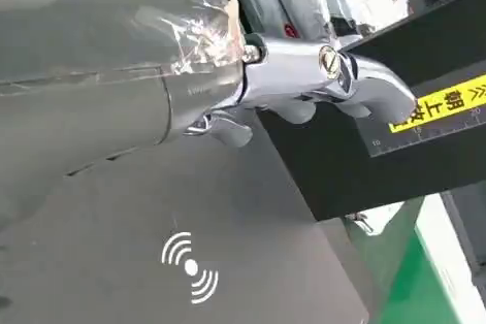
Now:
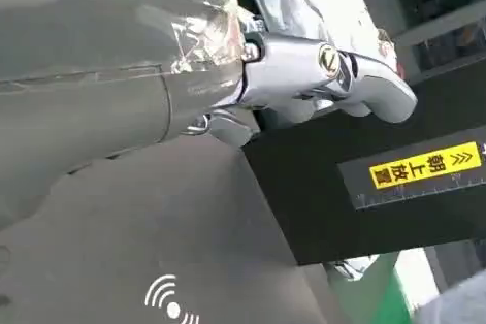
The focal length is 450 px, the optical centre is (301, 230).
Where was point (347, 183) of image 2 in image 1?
[362, 132]
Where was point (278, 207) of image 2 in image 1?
[291, 162]
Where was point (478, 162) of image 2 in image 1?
out of view
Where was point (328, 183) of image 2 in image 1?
[341, 131]
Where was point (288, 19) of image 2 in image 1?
out of view
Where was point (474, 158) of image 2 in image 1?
out of view
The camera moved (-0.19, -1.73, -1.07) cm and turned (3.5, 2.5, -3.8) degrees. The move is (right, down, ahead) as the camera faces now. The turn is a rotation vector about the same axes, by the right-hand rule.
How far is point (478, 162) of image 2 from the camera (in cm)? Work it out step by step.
Same point in image 1: out of view, so can't triangulate
Depth: about 35.3 cm
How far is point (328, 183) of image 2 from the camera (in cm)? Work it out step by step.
Same point in image 1: (341, 131)
Lens distortion: small
Without the rotation = (341, 131) rotated by (-3.5, -2.5, 3.8) degrees = (326, 162)
Parallax in y = 162 - 183 = -21 px
Pixels from centre = 162 - 230 = -68 px
Depth = (focal length * move down - pixels from centre * move ahead) / parallax = (450 * (-1.73) - (-68) * (-1.07)) / (-21) = (-778.5 - 72.76) / (-21) = -851.26 / (-21) = 40.5 cm
